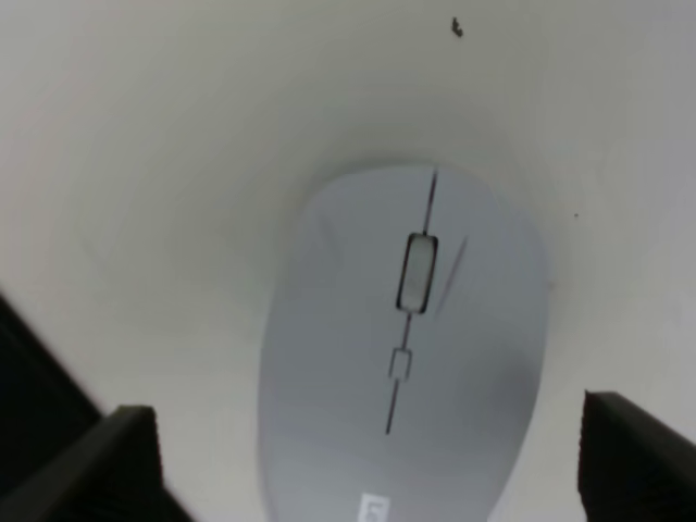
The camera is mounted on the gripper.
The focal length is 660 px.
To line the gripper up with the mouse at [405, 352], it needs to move 12 mm to the right.
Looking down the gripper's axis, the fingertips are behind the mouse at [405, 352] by 38 mm.
